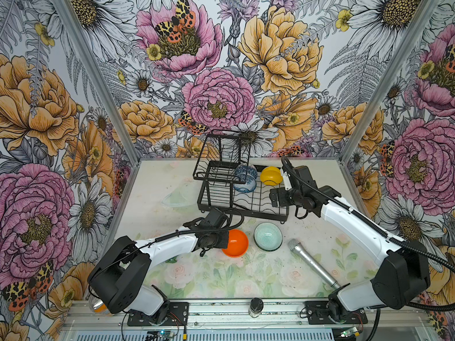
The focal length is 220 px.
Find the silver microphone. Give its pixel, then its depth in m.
(294, 244), 0.874 m
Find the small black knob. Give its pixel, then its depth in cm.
(256, 304), 68.6 cm
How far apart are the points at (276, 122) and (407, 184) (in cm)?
60.0
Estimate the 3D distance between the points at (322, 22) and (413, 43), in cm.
34.2
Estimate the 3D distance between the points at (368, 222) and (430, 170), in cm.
45.4
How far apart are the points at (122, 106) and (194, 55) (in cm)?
42.3
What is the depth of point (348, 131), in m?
1.148
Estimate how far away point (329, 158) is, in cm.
128.2
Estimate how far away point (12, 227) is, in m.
0.567
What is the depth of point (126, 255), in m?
0.499
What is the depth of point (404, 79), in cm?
84.7
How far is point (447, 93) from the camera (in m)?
0.682
